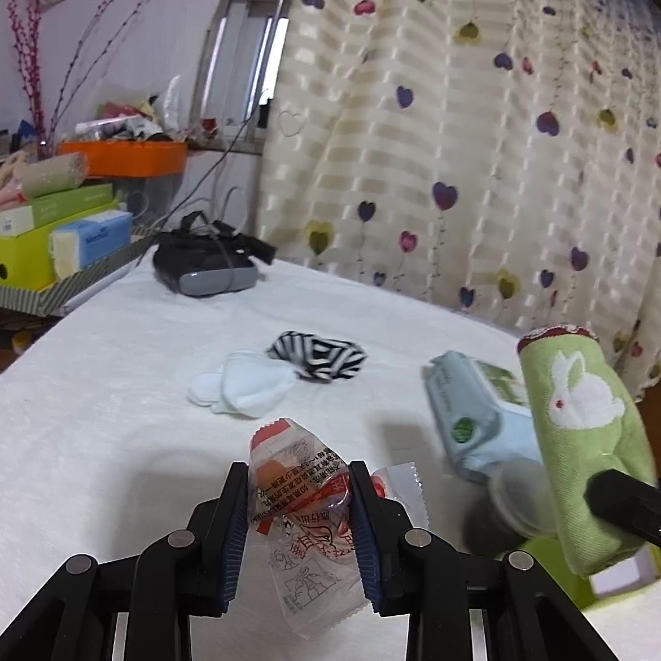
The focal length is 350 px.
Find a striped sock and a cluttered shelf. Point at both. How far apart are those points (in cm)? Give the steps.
Striped sock: pixel (319, 354), depth ≈ 33.4 cm
Cluttered shelf: pixel (31, 247), depth ≈ 35.8 cm
Offset across the image ≈ 42.6 cm
Depth offset = 35.8 - 33.4 = 2.4 cm
Total distance = √(offset across the image² + depth offset²) = √(42.6² + 2.4²) = 42.7 cm
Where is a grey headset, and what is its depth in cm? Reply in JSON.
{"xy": [206, 270], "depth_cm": 41.7}
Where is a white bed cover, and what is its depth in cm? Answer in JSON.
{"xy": [43, 428], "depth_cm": 22.4}
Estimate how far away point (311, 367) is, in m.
0.328
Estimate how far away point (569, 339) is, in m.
0.120
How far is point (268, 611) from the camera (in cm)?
16.6
